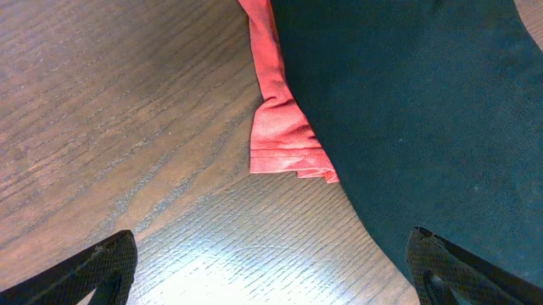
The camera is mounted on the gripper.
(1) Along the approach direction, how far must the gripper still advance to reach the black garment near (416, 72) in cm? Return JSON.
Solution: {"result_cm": 17.6}
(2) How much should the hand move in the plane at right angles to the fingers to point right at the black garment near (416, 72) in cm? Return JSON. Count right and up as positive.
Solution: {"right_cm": 12.8, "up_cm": 3.5}
